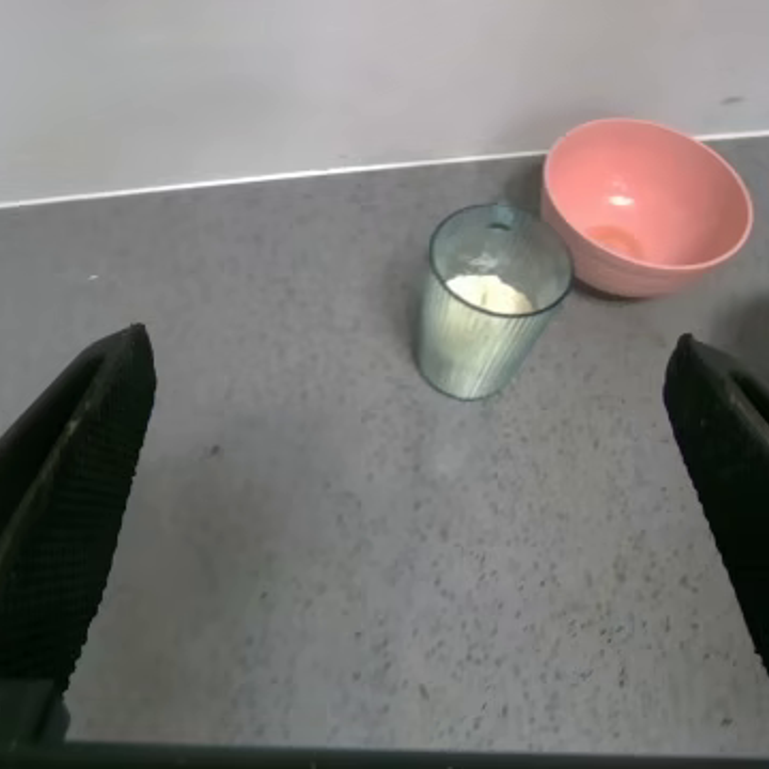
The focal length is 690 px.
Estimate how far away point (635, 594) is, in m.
0.408
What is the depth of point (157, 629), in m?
0.384
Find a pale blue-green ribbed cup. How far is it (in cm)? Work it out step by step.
Position in the image: (500, 274)
Endpoints: (425, 379), (531, 216)
Size in pixels = sqrt((531 - 425)^2 + (379 - 216)^2) = 194 px
Actual size ≈ 12.2 cm
Distance = focal length * actual size / size in pixels = 690 * 12.2 / 194 = 43.4 cm
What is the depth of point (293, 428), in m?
0.451
